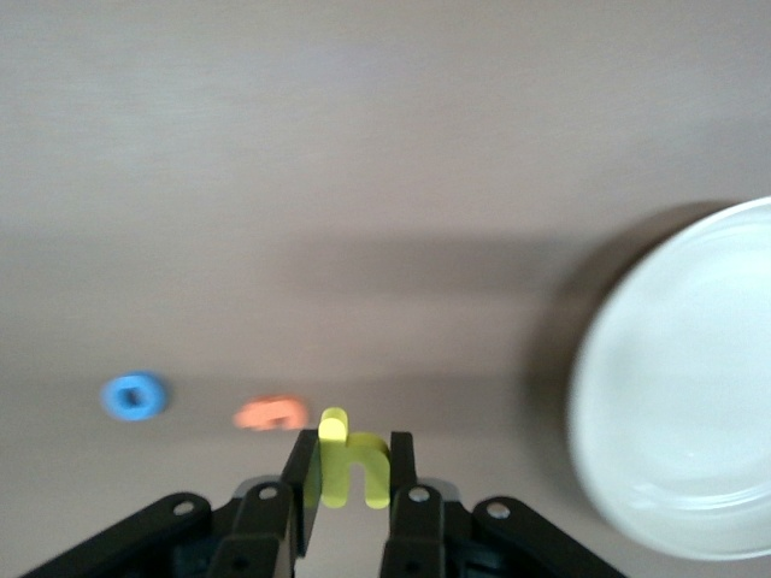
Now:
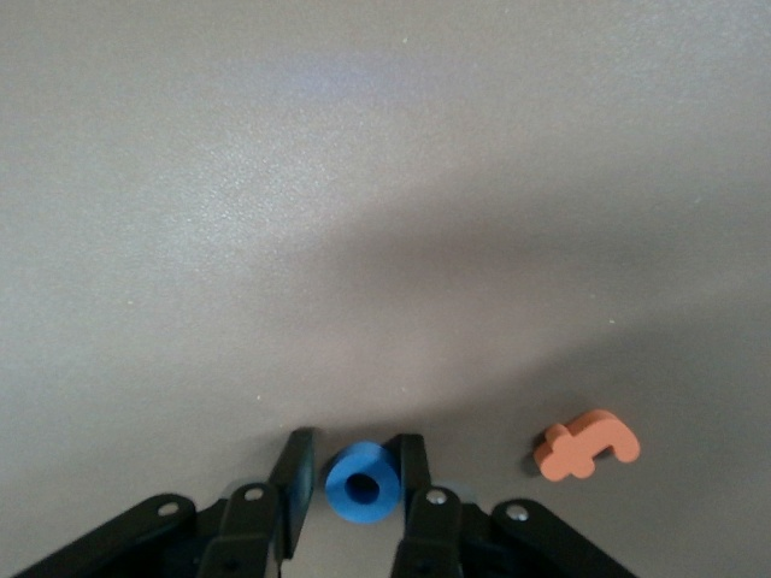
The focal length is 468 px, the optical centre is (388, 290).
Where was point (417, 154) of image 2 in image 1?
[226, 205]
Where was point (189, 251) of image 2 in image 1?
[54, 206]
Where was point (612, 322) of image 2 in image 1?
[313, 346]
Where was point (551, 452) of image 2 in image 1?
[249, 409]
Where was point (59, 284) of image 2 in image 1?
out of view
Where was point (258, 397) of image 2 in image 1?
[73, 316]
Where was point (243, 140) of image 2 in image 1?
[115, 151]
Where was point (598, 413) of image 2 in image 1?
[286, 396]
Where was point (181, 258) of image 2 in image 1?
[47, 209]
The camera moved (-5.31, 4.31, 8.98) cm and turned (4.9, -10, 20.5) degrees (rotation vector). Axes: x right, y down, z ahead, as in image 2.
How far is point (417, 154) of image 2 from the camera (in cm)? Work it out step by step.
Match in image 1: (226, 205)
Lens distortion: small
Without the rotation = (226, 205) rotated by (-4.9, 10, -20.5) degrees = (301, 293)
Disparity in y = 293 - 154 = 139 px
Pixels from centre = 293 - 290 = 3 px
Depth = (focal length * move down - pixels from centre * move ahead) / disparity = (468 * 4.31 - 3 * 8.98) / 139 = (2017.08 - 26.94) / 139 = 1990.14 / 139 = 14.3 cm
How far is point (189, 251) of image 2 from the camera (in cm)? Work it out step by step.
Match in image 1: (54, 206)
Lens distortion: small
Without the rotation = (54, 206) rotated by (-4.9, 10, -20.5) degrees = (163, 348)
Disparity in y = 348 - 251 = 97 px
Pixels from centre = 348 - 290 = 58 px
Depth = (focal length * move down - pixels from centre * move ahead) / disparity = (468 * 4.31 - 58 * 8.98) / 97 = (2017.08 - 520.84) / 97 = 1496.24 / 97 = 15.4 cm
